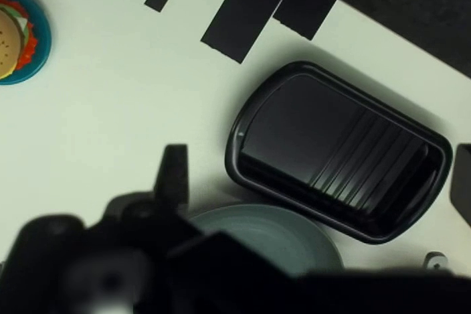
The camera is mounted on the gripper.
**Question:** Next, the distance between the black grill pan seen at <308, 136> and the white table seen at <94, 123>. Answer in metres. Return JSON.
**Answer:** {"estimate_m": 0.234}

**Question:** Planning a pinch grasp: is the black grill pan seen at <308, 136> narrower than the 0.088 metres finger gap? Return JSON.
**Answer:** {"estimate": false}

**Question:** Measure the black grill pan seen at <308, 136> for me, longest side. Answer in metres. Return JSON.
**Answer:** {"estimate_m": 0.239}

